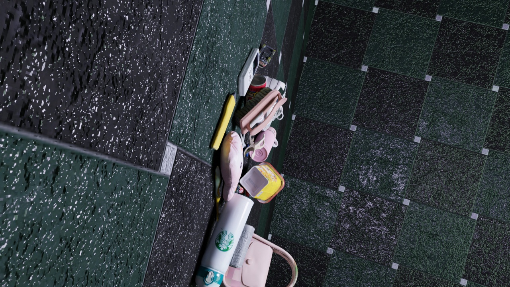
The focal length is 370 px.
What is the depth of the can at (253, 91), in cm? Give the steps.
Edges: (260, 75), (246, 105)
Actual size parallel to the image plane ≈ 9.3 cm
Apparent size = √((260 − 246)² + (105 − 75)²) = 33 px
Depth = focal length × actual size / apparent size = 370 × 9.3 / 33 = 104.3 cm
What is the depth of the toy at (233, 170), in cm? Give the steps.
Edges: (231, 131), (231, 199)
Actual size parallel to the image plane ≈ 15.9 cm
Apparent size = 199 − 131 = 68 px
Depth = focal length × actual size / apparent size = 370 × 15.9 / 68 = 86.5 cm
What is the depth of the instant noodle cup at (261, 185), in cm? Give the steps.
Edges: (250, 169), (276, 195)
Actual size parallel to the image plane ≈ 12.1 cm
Apparent size = √((276 − 250)² + (195 − 169)²) = 37 px
Depth = focal length × actual size / apparent size = 370 × 12.1 / 37 = 121.0 cm
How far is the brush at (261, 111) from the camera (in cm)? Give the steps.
Edges: (242, 134), (286, 97)
Actual size parallel to the image plane ≈ 14.6 cm
Apparent size = √((286 − 242)² + (134 − 97)²) = 57 px
Depth = focal length × actual size / apparent size = 370 × 14.6 / 57 = 94.8 cm
